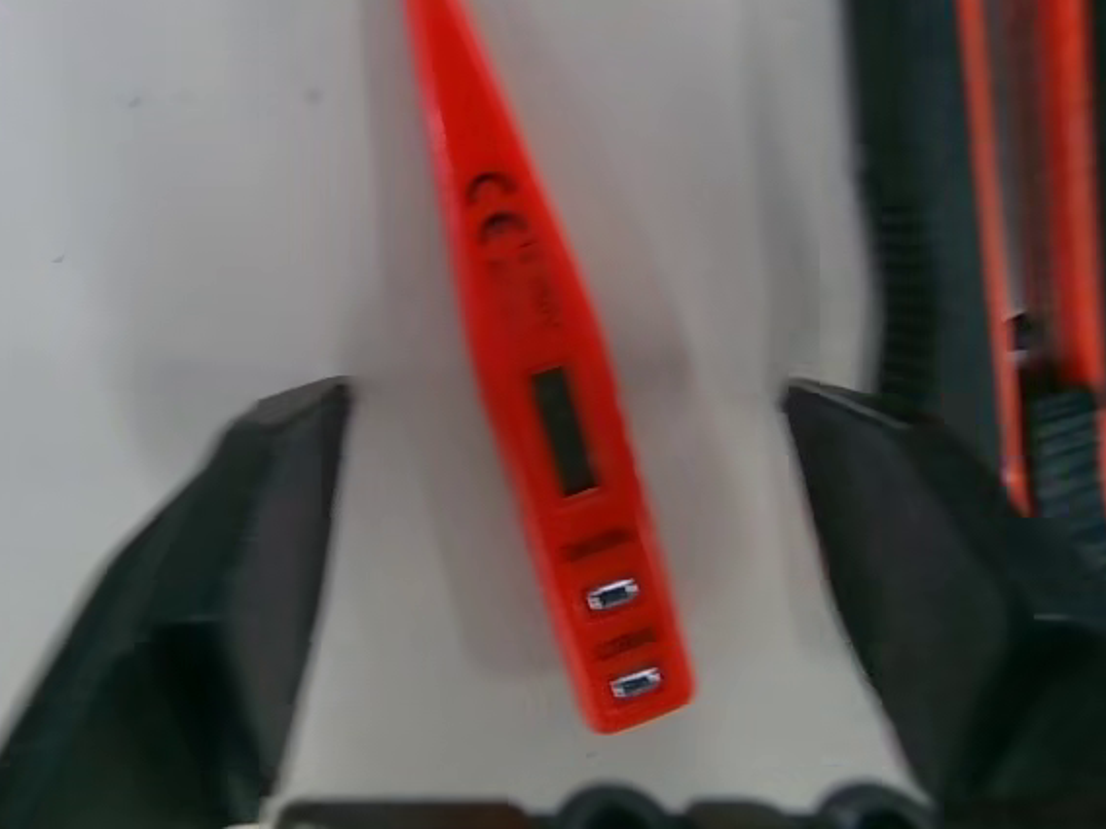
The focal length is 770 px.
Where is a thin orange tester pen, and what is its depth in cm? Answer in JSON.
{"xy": [540, 382], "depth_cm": 9.2}
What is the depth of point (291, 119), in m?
0.090
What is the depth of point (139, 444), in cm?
9.6
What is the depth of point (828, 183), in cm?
9.9
